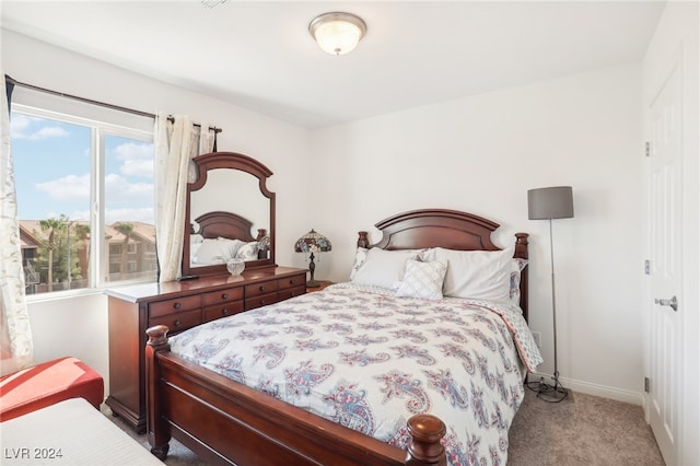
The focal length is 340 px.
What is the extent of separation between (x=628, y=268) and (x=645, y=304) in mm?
281

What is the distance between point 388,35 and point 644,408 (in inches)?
122

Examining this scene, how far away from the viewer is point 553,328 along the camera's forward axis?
2.77 m

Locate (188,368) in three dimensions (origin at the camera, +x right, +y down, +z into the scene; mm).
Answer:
(-798, 668, 1680)

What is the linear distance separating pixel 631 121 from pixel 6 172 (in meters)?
4.22

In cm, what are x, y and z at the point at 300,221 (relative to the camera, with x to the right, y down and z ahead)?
(-62, -14, 423)

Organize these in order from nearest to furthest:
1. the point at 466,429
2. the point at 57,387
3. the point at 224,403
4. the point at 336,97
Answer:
1. the point at 466,429
2. the point at 224,403
3. the point at 57,387
4. the point at 336,97

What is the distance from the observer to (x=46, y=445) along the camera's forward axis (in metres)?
1.14

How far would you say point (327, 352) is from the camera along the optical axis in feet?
5.07

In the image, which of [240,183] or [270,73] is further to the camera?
[240,183]

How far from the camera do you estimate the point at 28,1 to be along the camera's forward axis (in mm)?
1867

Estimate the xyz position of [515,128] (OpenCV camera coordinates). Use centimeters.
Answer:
(146, -92, 300)

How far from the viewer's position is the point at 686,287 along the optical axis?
155cm

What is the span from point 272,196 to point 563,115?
2848mm

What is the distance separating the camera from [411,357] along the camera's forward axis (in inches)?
59.0

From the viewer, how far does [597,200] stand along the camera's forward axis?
267 centimetres

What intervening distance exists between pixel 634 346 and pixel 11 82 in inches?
180

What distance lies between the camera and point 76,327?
2412 millimetres

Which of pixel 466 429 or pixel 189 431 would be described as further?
pixel 189 431

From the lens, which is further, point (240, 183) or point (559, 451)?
point (240, 183)

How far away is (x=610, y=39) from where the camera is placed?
7.39 ft

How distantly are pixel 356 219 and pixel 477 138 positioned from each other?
5.08ft

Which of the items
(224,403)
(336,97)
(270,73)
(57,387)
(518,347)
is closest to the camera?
(224,403)
